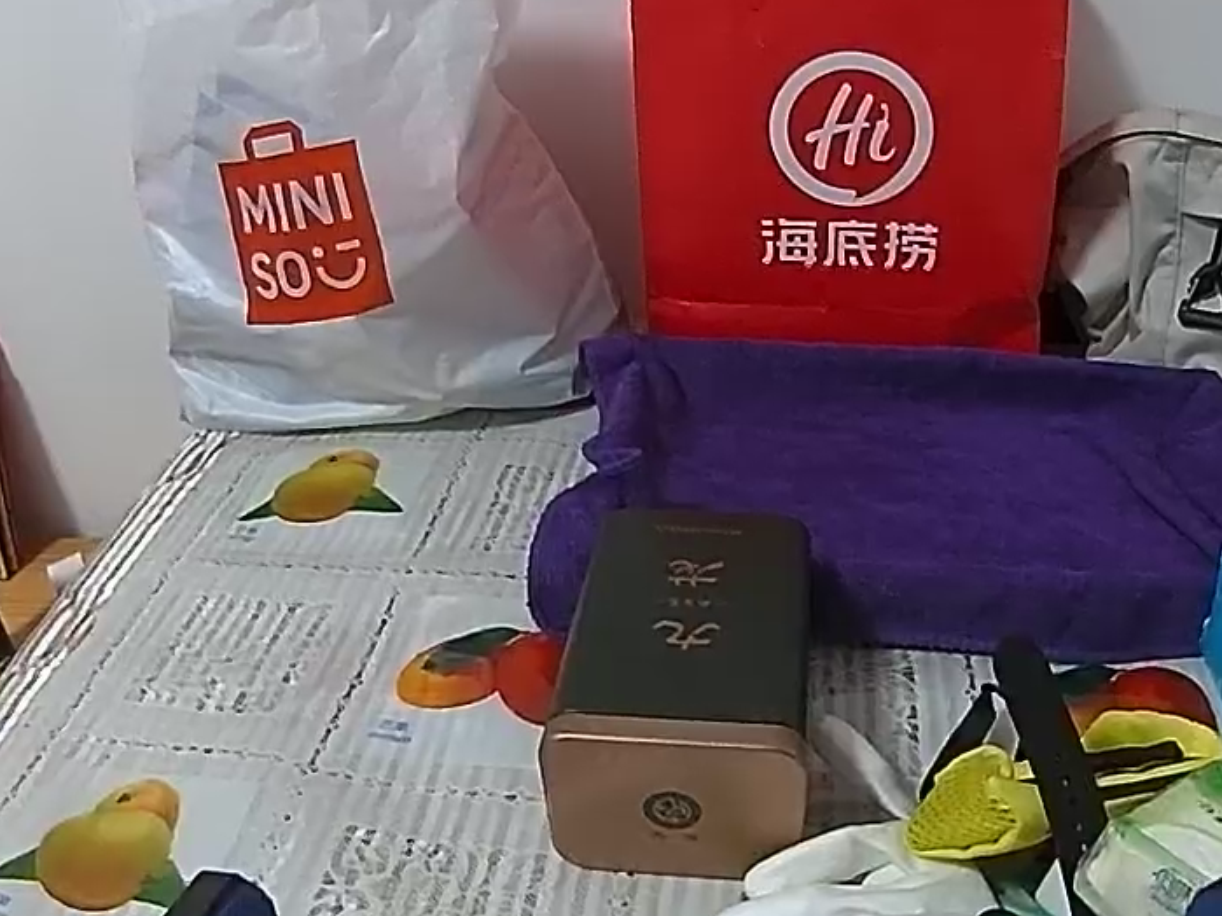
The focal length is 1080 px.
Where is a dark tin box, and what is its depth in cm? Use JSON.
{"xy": [682, 675], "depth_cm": 33.0}
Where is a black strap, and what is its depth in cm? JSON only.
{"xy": [1076, 850], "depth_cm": 27.5}
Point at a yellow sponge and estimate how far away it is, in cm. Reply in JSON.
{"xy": [971, 806], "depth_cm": 30.3}
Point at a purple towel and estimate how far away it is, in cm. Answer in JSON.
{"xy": [927, 465], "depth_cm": 54.3}
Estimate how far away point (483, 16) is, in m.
0.445
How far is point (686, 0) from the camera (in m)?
0.492
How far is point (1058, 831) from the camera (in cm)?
27.6
